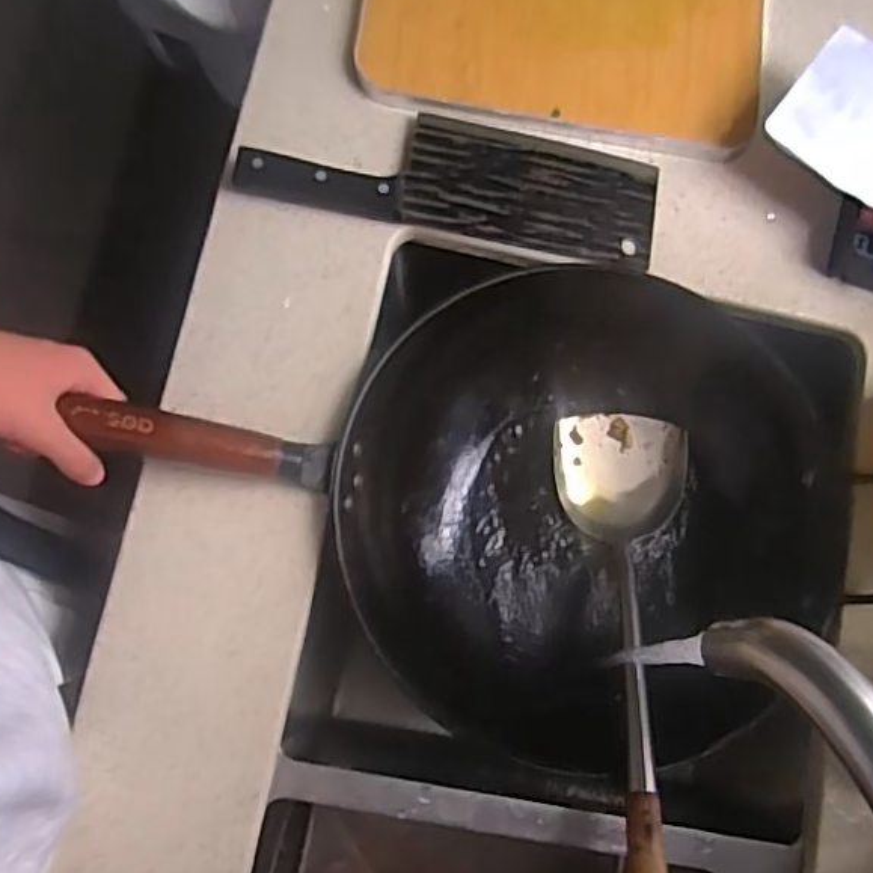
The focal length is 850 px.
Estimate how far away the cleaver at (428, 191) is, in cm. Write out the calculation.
Edges: (238, 149), (653, 240)
Real size ~ 30.4 cm
Size in the image = sqrt((653 - 238)**2 + (240 - 149)**2) = 425 px
Distance = focal length * real size / size in the image = 850 * 30.4 / 425 = 60.8 cm
